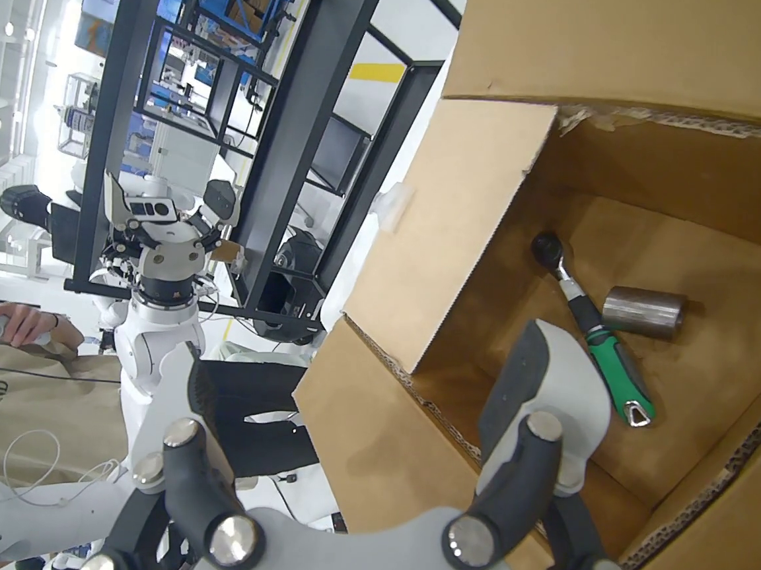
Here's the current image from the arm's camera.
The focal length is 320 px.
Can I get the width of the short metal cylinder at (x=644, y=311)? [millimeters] ~37 millimeters.
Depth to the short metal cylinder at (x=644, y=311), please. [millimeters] ~243 millimeters.
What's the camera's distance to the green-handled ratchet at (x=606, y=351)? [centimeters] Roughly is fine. ~27 centimeters.
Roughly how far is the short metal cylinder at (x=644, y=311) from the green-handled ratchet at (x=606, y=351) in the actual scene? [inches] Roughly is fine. ~2 inches.
